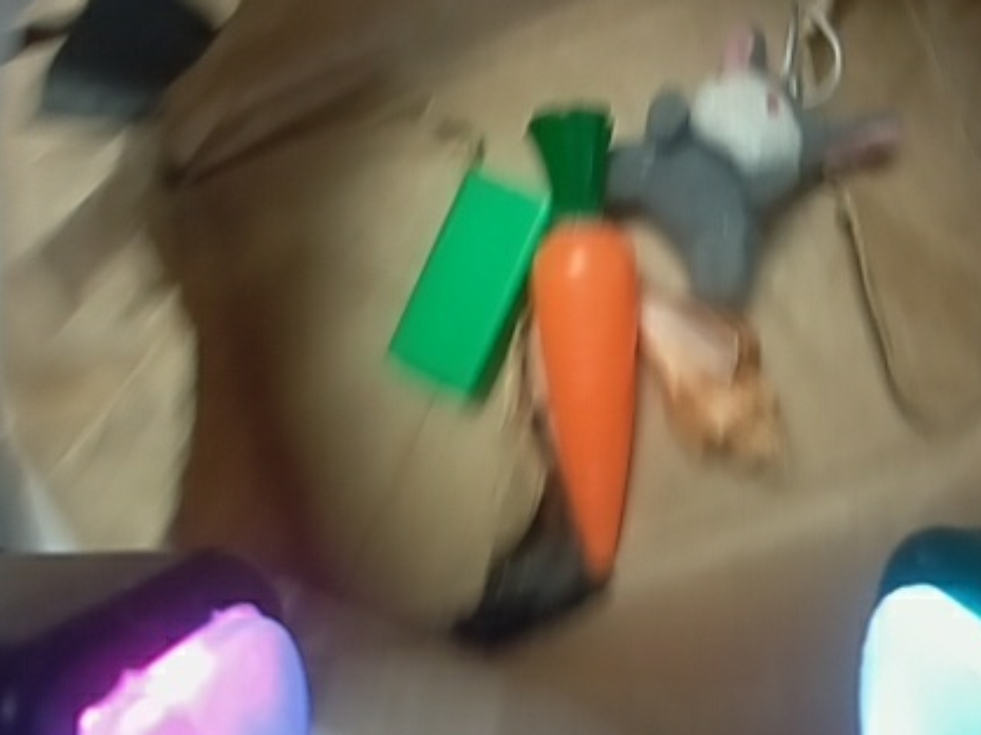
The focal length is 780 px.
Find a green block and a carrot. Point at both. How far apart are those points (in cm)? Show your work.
Green block: pixel (460, 317), depth: about 21.7 cm
Carrot: pixel (584, 282), depth: about 20.3 cm
Difference in the image plane: about 3.5 cm
Depth difference = 21.7 - 20.3 = 1.4 cm
Total distance = sqrt(difference in the image plane^2 + depth difference^2) = sqrt(3.5^2 + 1.4^2) = 3.8 cm
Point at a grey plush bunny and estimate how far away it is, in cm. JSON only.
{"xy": [719, 160], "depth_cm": 20.6}
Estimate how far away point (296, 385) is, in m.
0.235
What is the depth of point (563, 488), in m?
0.218
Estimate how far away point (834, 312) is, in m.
0.231
